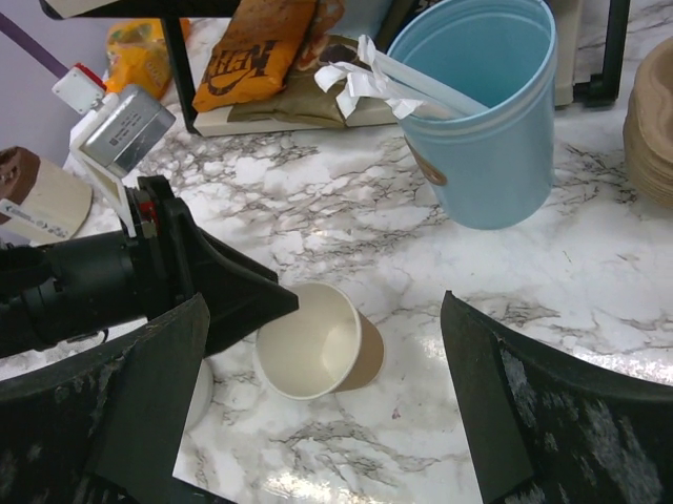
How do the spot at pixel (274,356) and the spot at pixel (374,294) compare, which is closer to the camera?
spot at pixel (274,356)

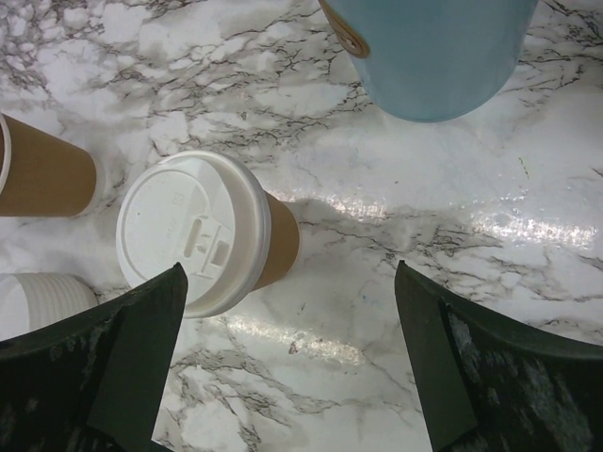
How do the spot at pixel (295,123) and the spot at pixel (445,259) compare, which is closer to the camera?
spot at pixel (445,259)

